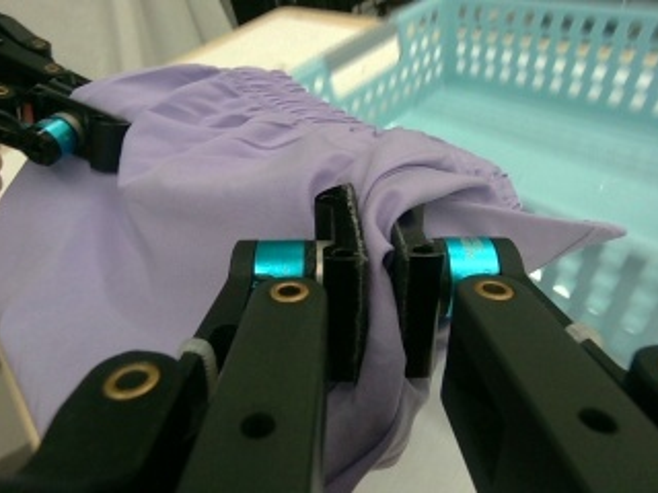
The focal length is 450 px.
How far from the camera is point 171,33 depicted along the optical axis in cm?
166.0

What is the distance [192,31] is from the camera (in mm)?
1707

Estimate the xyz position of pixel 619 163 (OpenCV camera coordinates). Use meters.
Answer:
(0.201, -0.058, 0.307)

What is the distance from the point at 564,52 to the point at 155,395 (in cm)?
38.3

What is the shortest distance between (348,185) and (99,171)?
0.12 meters

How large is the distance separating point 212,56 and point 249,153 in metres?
0.55

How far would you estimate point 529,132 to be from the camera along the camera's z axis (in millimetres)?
351

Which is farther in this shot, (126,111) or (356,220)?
(126,111)

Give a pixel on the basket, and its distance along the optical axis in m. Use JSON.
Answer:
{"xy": [611, 114], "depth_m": 0.334}

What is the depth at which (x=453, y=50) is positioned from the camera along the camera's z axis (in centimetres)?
40.1

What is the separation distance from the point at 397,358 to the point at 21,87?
0.677 feet

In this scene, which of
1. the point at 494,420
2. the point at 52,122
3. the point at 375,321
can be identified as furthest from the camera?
the point at 52,122

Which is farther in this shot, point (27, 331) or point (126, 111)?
point (126, 111)

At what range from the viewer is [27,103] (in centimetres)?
17.9

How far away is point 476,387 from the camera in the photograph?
7.2cm

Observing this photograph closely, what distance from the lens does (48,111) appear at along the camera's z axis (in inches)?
7.02

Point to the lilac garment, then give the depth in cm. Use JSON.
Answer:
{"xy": [202, 175], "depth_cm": 14.2}

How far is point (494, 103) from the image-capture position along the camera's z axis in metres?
0.39

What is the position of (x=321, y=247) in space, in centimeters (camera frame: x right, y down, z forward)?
(-0.1, 0.0, 9.1)
